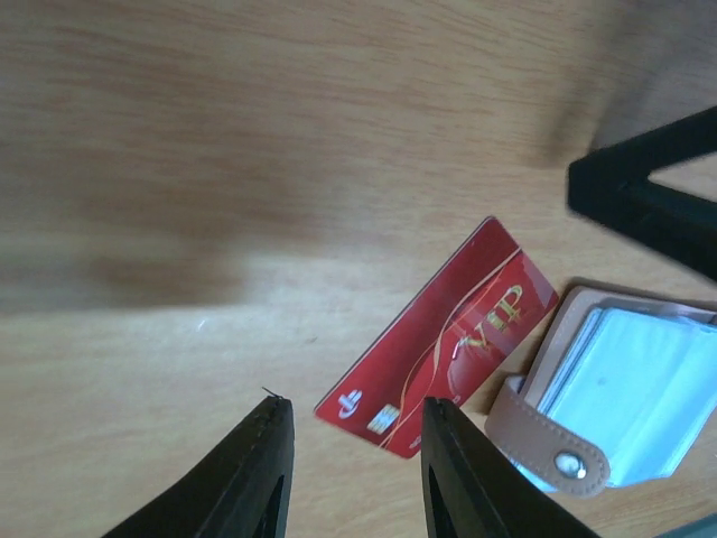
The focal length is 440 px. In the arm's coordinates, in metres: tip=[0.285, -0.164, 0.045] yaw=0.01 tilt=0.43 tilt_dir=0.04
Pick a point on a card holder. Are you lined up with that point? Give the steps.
Card holder: at (558, 458)
Spot straight below the gripper: (303, 330)
Offset right in the picture: about 0.078 m
Offset up in the picture: about -0.053 m
Picture right, in the arm's axes = (cos(yaw), sin(yaw)) = (cos(0.01), sin(0.01)) = (1.000, 0.010)
Picture up, in the arm's axes = (-sin(yaw), cos(yaw)) = (-0.010, 1.000)
Move = offset right * picture right + offset up * picture up = 0.078 * (1.000, 0.010) + (-0.053) * (-0.010, 1.000) = (0.079, -0.052) m
New position = tip + move = (0.285, -0.164) + (0.079, -0.052) = (0.364, -0.216) m
Distance to move = sqrt(0.079^2 + (-0.052)^2) = 0.095 m
Lined up (within 0.02 m)? 0.095 >= 0.02, so no
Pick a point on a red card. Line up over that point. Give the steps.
Red card: at (489, 296)
Spot straight below the gripper: (303, 330)
Offset right in the picture: about 0.065 m
Offset up in the picture: about -0.002 m
Picture right, in the arm's axes = (cos(yaw), sin(yaw)) = (cos(0.01), sin(0.01)) = (1.000, 0.010)
Picture up, in the arm's axes = (-sin(yaw), cos(yaw)) = (-0.010, 1.000)
Move = offset right * picture right + offset up * picture up = 0.065 * (1.000, 0.010) + (-0.002) * (-0.010, 1.000) = (0.065, -0.001) m
New position = tip + move = (0.285, -0.164) + (0.065, -0.001) = (0.350, -0.165) m
Distance to move = sqrt(0.065^2 + (-0.001)^2) = 0.065 m
Lined up already (within 0.02 m)? 0.065 >= 0.02, so no
